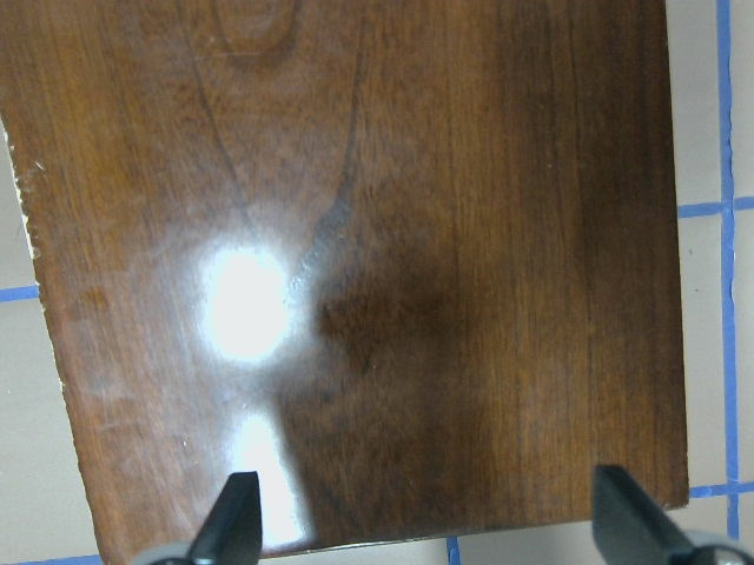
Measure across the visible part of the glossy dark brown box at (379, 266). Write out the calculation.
Actual size ≈ 25.5 cm
Opposite edges: (40, 283), (678, 252)
Size in pixels = √((678 - 40)² + (283 - 252)²) = 639 px
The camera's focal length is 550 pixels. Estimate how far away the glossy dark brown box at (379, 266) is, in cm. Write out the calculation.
Distance = focal length × actual size / size in pixels = 550 × 25.5 / 639 = 21.9 cm
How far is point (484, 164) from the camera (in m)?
0.211
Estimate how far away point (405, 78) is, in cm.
20.6
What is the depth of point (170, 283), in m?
0.219
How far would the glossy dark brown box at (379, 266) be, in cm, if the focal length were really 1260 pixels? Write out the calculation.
Distance = focal length × actual size / size in pixels = 1260 × 25.5 / 639 = 50.3 cm
